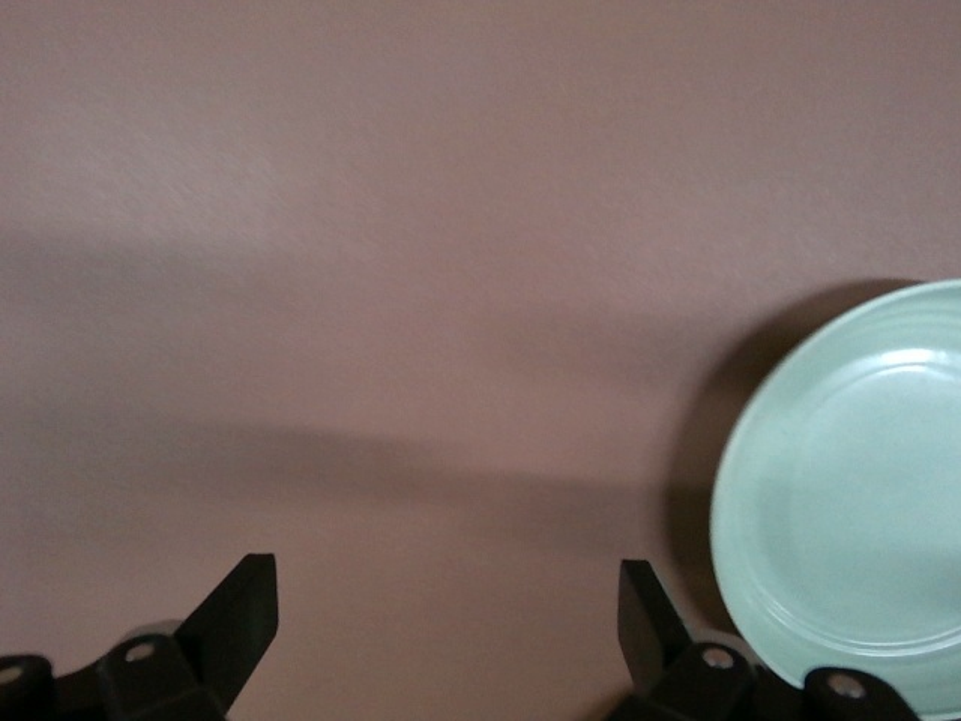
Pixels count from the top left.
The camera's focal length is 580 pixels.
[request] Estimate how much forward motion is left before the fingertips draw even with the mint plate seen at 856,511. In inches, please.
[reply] 3.9
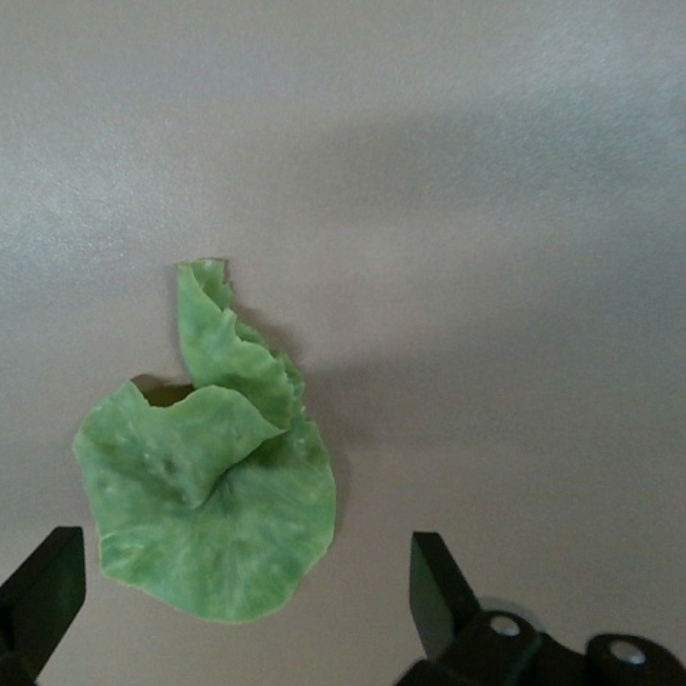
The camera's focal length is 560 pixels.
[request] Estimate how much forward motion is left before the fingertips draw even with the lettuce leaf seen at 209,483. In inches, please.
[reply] 2.1
